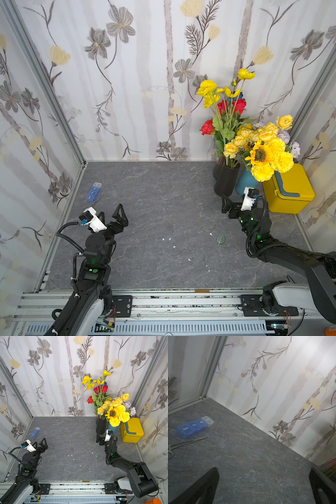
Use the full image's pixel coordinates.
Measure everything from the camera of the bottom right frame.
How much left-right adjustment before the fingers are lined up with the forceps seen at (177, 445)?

23.2cm to the left

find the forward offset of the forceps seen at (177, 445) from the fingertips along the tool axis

~13.4cm

